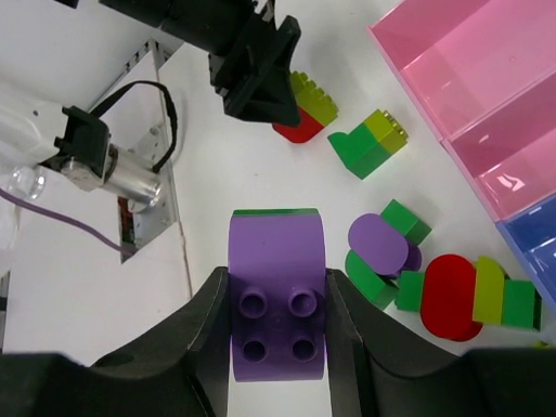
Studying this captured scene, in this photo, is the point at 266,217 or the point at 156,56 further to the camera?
the point at 156,56

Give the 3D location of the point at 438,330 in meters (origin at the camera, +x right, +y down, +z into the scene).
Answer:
(0.118, 0.090, 0.307)

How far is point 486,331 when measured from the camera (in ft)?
1.026

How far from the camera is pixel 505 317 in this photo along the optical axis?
28.3 centimetres

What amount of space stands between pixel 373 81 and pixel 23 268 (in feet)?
2.584

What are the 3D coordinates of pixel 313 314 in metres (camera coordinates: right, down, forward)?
(0.012, 0.035, 0.138)

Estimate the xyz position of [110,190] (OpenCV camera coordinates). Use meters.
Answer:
(-0.241, -0.026, 0.616)

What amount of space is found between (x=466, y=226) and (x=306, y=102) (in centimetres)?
20.0

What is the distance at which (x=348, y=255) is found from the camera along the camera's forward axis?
375mm

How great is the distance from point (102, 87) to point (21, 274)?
0.422 meters

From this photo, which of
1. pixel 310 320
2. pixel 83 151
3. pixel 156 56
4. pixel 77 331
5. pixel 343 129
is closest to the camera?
pixel 310 320

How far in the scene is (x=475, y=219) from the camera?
34.6cm

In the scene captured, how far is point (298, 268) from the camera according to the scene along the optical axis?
0.138 m

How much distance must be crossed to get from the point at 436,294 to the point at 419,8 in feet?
0.840

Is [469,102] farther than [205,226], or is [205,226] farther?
[205,226]

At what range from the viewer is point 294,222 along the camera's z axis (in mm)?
147

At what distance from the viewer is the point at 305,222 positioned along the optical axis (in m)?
0.147

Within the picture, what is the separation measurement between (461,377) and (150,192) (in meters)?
0.629

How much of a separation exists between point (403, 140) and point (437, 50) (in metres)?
0.100

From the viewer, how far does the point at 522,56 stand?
36.2 centimetres

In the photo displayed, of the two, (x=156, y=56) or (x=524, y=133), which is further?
(x=156, y=56)

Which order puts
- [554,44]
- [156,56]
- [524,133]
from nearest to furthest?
[524,133], [554,44], [156,56]

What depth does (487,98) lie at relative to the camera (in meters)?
0.371
